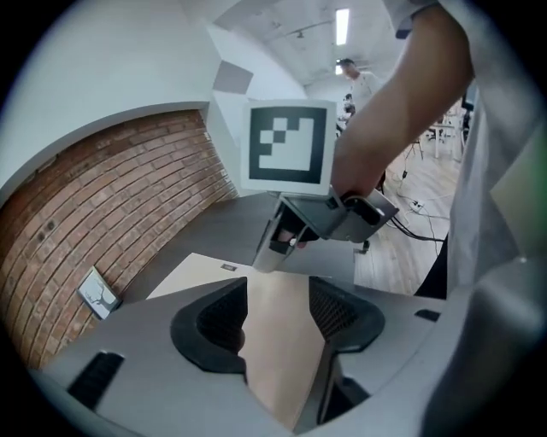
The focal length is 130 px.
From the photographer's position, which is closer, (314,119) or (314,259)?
(314,119)

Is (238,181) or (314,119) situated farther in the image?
(238,181)

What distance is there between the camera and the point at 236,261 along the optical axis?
292 millimetres

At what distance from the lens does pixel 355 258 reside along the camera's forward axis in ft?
2.779

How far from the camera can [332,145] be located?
85mm

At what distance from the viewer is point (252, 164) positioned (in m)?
0.100

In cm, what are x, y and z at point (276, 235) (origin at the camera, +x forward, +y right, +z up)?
(13.3, 0.0, -2.0)

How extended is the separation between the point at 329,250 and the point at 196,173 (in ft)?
2.812

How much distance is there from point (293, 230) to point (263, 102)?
0.118 metres

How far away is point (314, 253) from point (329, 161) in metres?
0.184

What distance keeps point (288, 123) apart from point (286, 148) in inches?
0.80

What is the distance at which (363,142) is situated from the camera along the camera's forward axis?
0.334 feet

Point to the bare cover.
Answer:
[282, 341]

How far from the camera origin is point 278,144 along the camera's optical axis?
0.306 feet

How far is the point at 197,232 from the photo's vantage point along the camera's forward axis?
52.2 centimetres

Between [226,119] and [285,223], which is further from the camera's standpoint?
[226,119]

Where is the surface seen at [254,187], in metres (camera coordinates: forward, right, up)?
(0.105, -0.018, 0.025)

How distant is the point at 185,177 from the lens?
65.8 centimetres
